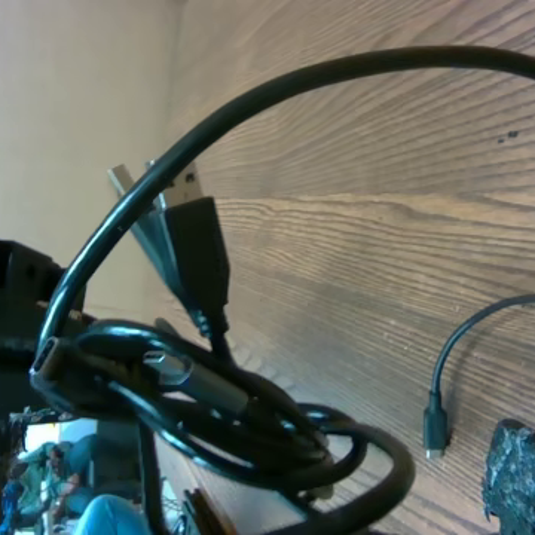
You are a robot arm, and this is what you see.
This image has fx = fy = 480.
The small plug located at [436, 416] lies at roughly 26.9 cm from the camera.
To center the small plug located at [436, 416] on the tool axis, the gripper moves 10.0 cm right and 11.8 cm down.
